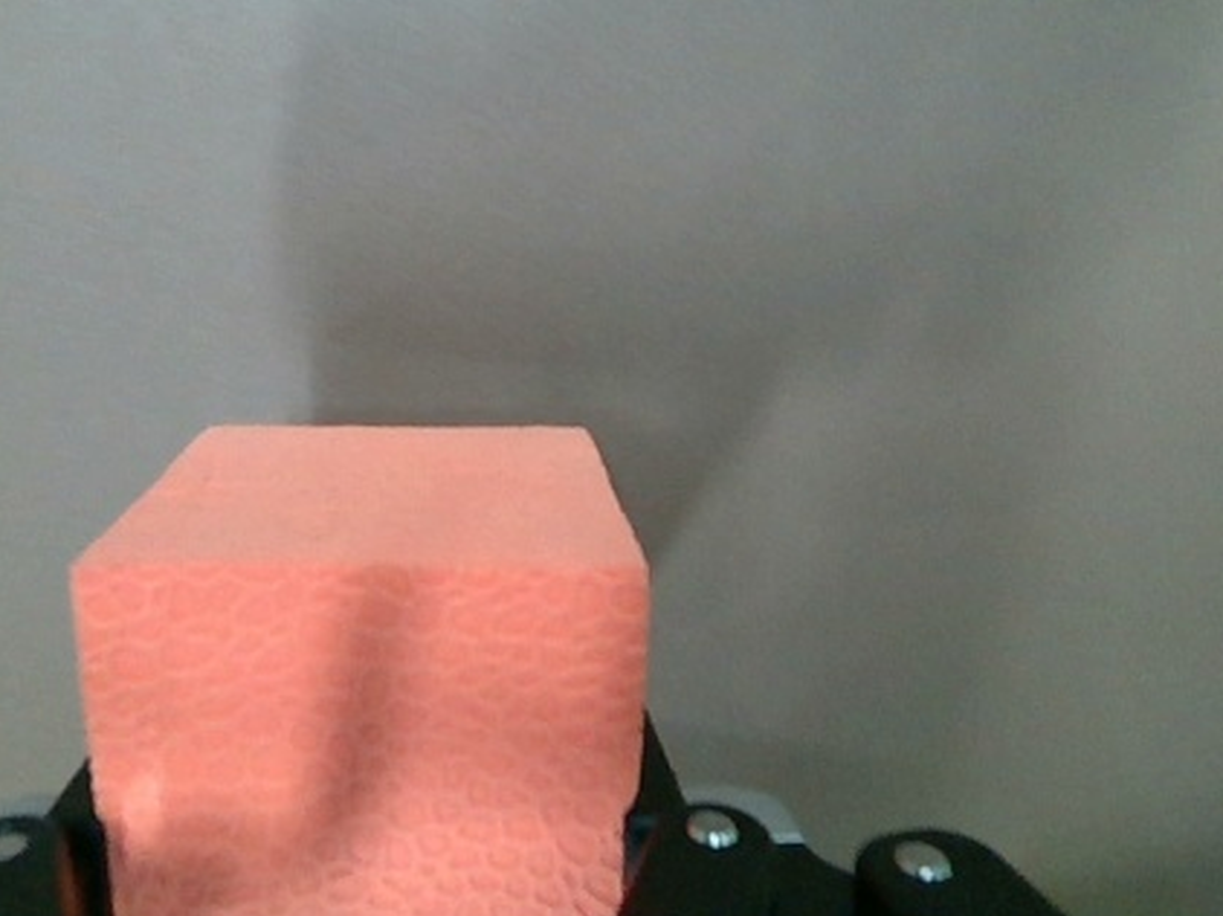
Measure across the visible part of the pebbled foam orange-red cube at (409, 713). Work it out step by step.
Real size ~ 5.7 cm
Endpoints: (85, 713), (641, 713)
Size in the image = 641 - 85 = 556 px
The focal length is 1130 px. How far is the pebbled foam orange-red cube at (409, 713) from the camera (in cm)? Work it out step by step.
Distance = focal length * real size / size in the image = 1130 * 5.7 / 556 = 11.6 cm
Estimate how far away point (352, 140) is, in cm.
19.5
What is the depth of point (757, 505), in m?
0.204
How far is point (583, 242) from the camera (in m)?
0.196
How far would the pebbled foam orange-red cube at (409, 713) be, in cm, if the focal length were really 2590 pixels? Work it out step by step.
Distance = focal length * real size / size in the image = 2590 * 5.7 / 556 = 26.6 cm
